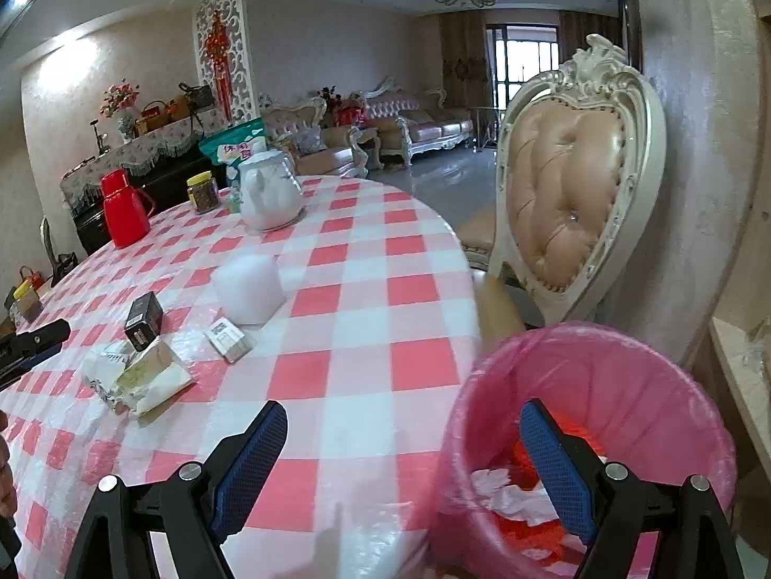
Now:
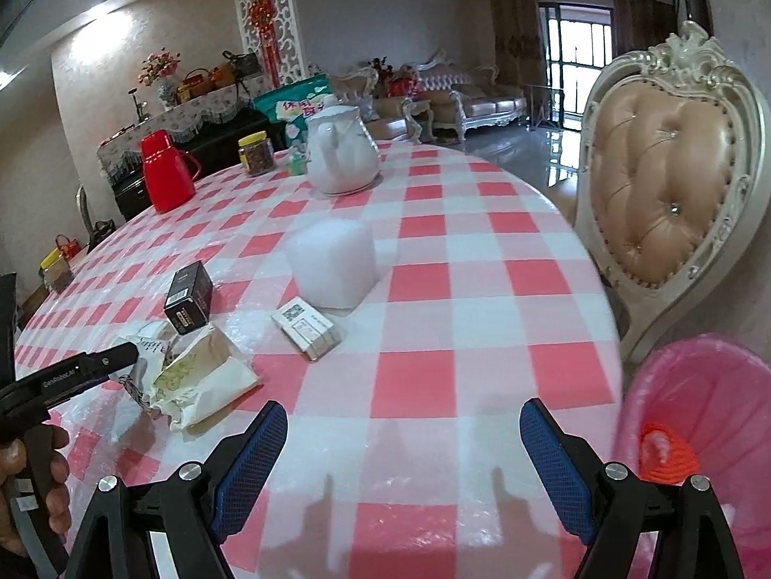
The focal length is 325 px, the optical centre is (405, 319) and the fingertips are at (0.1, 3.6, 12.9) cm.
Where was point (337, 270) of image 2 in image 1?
[248, 295]
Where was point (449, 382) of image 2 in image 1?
[324, 373]
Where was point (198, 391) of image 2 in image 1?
[148, 387]
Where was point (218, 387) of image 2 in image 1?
[163, 384]
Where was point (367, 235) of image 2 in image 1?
[273, 267]
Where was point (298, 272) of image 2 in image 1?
[221, 298]
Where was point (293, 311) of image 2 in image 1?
[219, 327]
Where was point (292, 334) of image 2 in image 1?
[217, 345]
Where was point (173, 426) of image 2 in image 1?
[130, 414]
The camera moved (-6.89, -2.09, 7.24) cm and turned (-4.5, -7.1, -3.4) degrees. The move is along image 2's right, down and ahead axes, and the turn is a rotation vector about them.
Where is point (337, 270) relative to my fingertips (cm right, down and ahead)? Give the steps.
Same point in image 1: (248, 295)
Lens distortion: too large to triangulate
Depth ≈ 25.5 cm
Right of the camera = (x - centre x) · depth / focal length = (337 - 405) · 25.5 / 325 = -5.3 cm
Down from the camera = (y - centre y) · depth / focal length = (270 - 319) · 25.5 / 325 = -3.8 cm
From the fingertips = (right, down, depth) - fingertips = (-5.3, -3.8, 25.5) - (0.1, 3.6, 12.9) = (-5.4, -7.4, 12.6) cm
Between the fingers? no
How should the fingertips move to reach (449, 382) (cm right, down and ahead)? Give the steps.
Same point in image 1: (324, 373)
Lens distortion: small
Corrected for the turn = (324, 373) rotated by (4.5, 7.1, 3.4) degrees = (364, 343)
Parallax in x = 364 - 449 = -85 px
Pixels from centre = 364 - 405 = -41 px
Depth = (focal length · move right - pixels from centre · move ahead) / parallax = (325 · (-6.89) - (-41) · 7.24) / (-85) = (-2239.25 - (-296.84)) / (-85) = -1942.41 / (-85) = 22.9 cm
Right of the camera = (x - centre x) · depth / focal length = (449 - 405) · 22.9 / 325 = 3.1 cm
Down from the camera = (y - centre y) · depth / focal length = (382 - 319) · 22.9 / 325 = 4.4 cm
From the fingertips = (right, down, depth) - fingertips = (3.1, 4.4, 22.9) - (0.1, 3.6, 12.9) = (3.0, 0.8, 10.0) cm
Between the fingers? no
